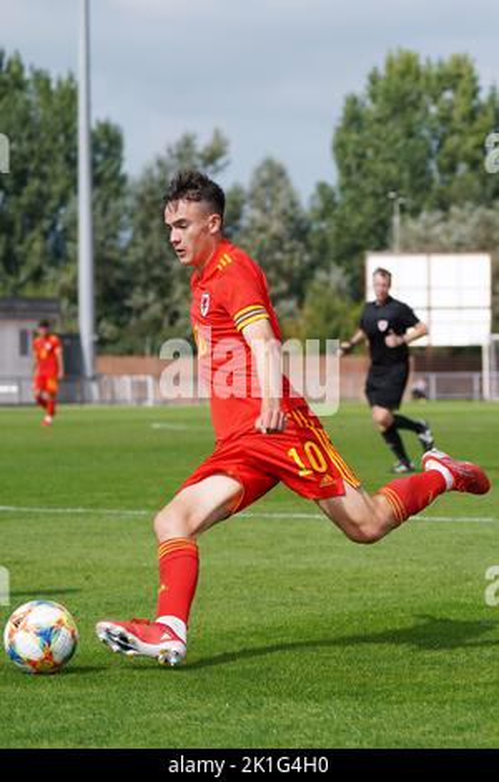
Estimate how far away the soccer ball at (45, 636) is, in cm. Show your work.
Endpoints: (2, 636), (78, 636)
True size ≈ 30.6 cm
Size in the image = 78 − 2 = 76 px
Focal length ≈ 1620 px
Depth = focal length × true size / size in the image = 1620 × 30.6 / 76 = 652.3 cm
